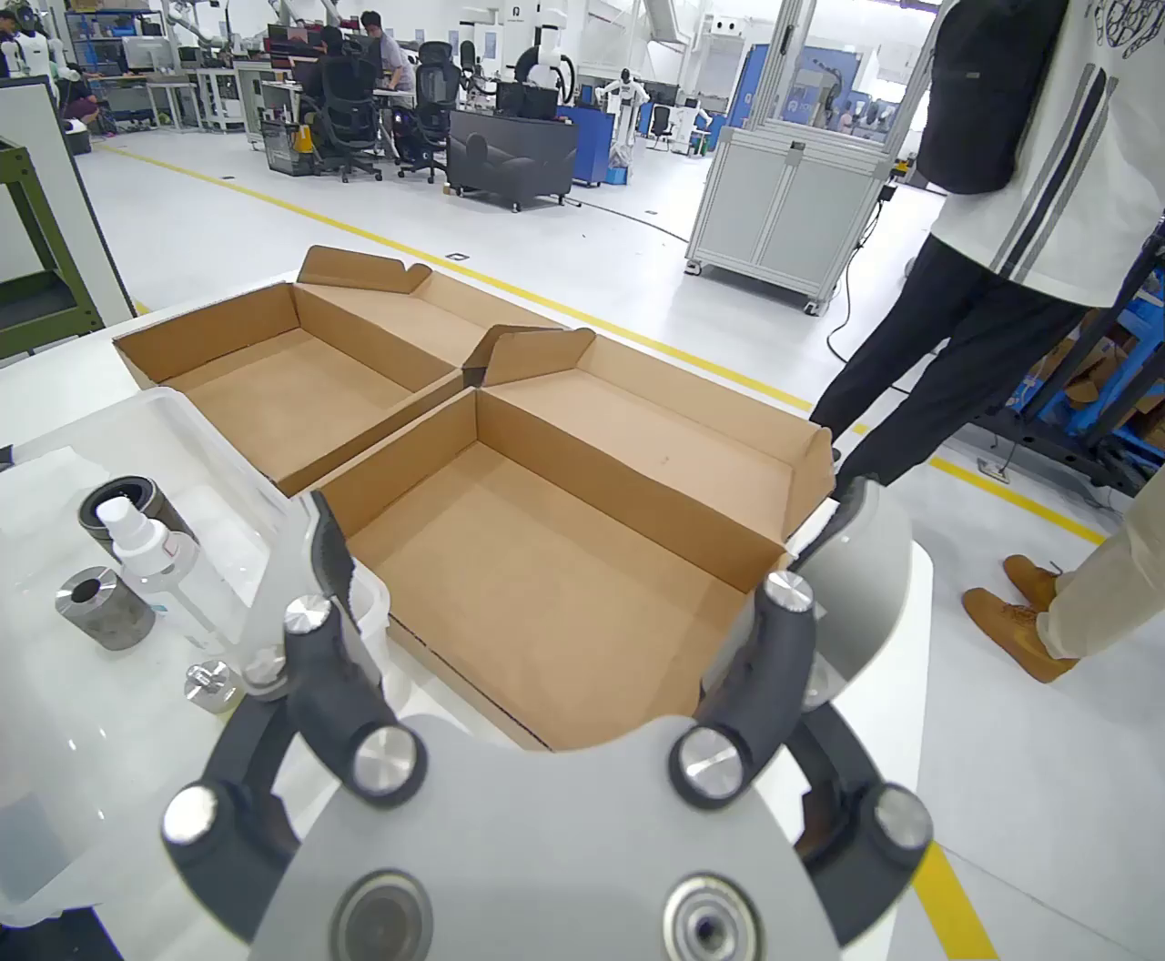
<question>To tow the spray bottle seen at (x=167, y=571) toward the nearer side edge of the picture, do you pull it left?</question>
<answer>Yes.</answer>
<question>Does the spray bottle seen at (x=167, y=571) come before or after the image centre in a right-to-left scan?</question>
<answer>After.</answer>
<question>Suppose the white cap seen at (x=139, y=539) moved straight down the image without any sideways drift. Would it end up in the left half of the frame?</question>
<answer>Yes.</answer>
